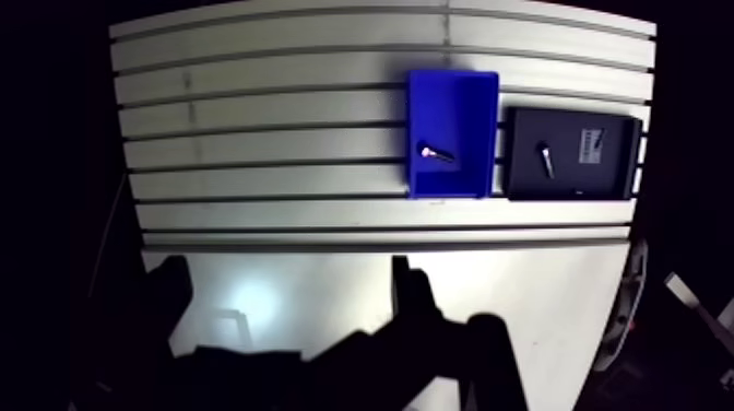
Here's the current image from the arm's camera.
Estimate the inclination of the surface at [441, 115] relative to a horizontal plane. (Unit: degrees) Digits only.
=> 2
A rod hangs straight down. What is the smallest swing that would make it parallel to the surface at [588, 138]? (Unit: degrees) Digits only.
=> 88
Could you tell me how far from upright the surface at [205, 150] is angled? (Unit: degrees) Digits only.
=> 90
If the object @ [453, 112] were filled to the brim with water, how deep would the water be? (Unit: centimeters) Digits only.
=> 7.4
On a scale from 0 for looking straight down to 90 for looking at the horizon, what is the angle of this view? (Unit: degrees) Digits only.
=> 20
